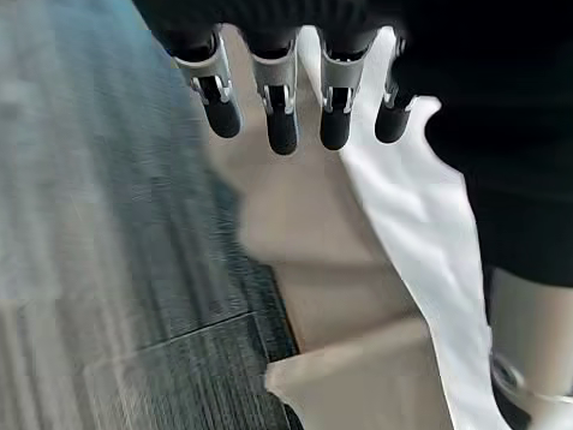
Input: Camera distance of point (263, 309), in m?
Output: Maybe 0.688 m.
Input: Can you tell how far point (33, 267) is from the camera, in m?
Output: 0.565 m or so.
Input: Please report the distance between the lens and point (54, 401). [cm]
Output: Depth: 50.4 cm.
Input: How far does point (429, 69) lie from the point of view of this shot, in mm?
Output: Somewhere near 61 mm.
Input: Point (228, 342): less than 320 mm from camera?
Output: no
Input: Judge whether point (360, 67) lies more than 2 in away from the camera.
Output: yes
